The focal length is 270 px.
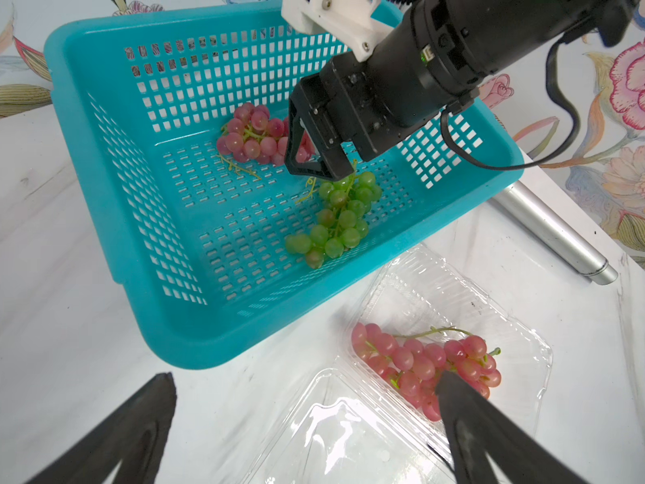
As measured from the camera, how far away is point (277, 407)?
23.0cm

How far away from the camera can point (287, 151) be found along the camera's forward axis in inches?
8.82

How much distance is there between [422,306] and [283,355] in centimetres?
15.8

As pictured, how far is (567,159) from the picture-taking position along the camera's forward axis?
1.575 feet

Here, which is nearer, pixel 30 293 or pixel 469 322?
pixel 30 293

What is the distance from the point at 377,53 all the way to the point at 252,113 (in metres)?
0.16

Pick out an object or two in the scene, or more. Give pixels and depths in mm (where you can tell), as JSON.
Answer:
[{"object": "open clear container", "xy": [523, 335]}, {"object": "silver metal cylinder", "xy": [552, 234], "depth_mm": 368}]

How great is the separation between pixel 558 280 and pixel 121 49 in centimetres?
53.7

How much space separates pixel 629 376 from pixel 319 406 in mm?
383

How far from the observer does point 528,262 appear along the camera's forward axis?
1.214ft

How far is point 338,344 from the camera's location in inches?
10.37

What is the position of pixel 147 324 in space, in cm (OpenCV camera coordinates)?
(-9.1, 4.0, 13.6)

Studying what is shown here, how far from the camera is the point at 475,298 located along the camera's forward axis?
0.33m

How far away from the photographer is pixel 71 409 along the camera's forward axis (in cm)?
19.1

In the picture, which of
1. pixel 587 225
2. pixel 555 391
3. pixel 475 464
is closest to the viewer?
pixel 475 464

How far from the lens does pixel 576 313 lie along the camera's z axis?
36.0 centimetres

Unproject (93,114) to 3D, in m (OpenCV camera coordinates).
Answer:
(-0.162, -0.084, 0.180)

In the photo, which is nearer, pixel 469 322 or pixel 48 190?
pixel 48 190
